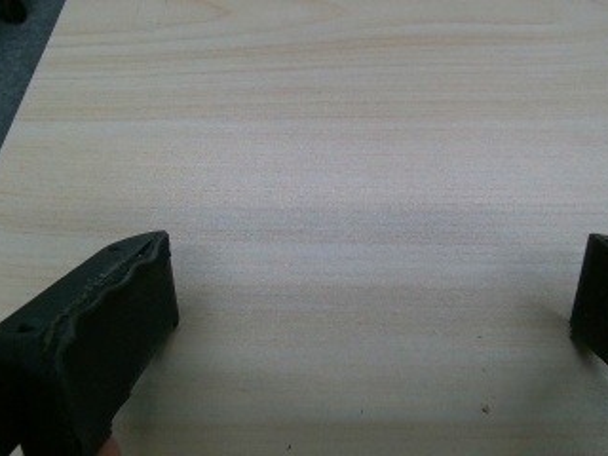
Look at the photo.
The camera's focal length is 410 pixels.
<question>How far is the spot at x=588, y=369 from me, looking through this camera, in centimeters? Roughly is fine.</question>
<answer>It's 9cm away.</answer>
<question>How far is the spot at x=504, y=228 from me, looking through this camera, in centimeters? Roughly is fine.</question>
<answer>It's 10cm away.</answer>
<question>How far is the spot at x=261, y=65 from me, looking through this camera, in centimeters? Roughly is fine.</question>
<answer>It's 13cm away.</answer>
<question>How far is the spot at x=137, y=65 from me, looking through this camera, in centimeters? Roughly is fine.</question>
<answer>It's 14cm away.</answer>
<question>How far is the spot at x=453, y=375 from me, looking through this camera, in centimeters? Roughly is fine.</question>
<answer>It's 9cm away.</answer>
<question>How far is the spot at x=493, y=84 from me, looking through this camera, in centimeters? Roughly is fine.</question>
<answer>It's 12cm away.</answer>
